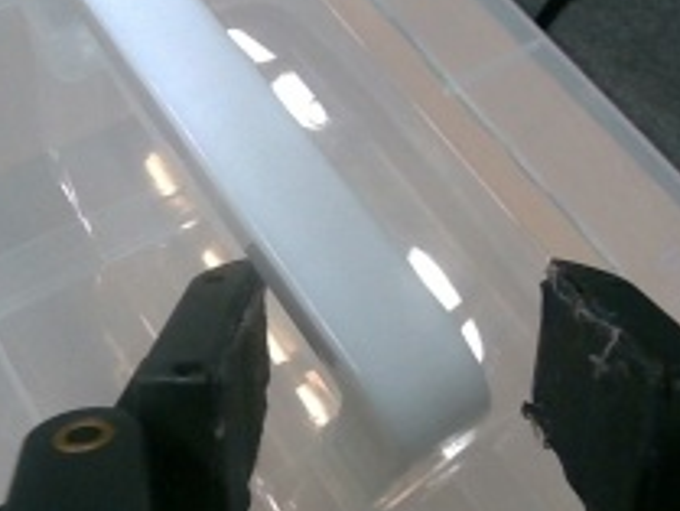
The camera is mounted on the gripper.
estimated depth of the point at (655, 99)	128.2 centimetres
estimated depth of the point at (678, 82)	131.4 centimetres
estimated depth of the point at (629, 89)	128.4 centimetres
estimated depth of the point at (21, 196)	29.9 centimetres
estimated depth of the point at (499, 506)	27.5 centimetres
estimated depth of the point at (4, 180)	30.1 centimetres
